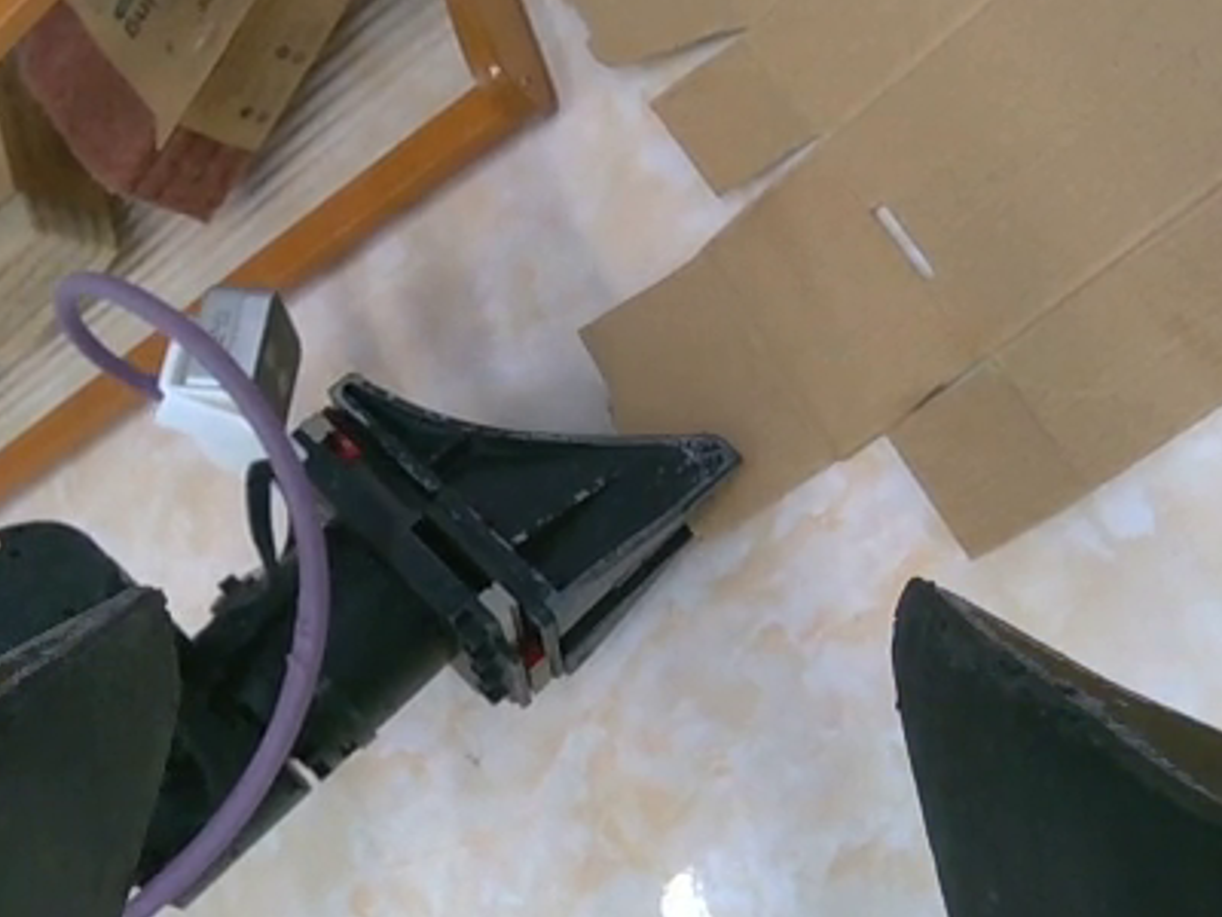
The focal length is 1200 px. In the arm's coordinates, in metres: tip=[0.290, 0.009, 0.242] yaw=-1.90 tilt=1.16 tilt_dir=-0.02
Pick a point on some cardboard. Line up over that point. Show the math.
Cardboard: at (1156, 65)
Where the gripper would land: (1015, 642)
Offset right in the picture ~ 0.050 m
Offset up in the picture ~ 0.158 m
Picture right, in the arm's axes = (cos(yaw), sin(yaw)) = (cos(-1.90), sin(-1.90)) = (-0.323, -0.946)
Picture up, in the arm's axes = (-sin(yaw), cos(yaw)) = (0.946, -0.323)
Move = offset right * picture right + offset up * picture up = 0.050 * (-0.323, -0.946) + 0.158 * (0.946, -0.323) = (0.133, -0.098) m
Goal = tip + move = (0.290, 0.009) + (0.133, -0.098) = (0.423, -0.089) m
Length of the move = sqrt(0.133**2 + (-0.098)**2) = 0.165 m
Lined up already (within 0.02 m)? 0.165 >= 0.02, so no
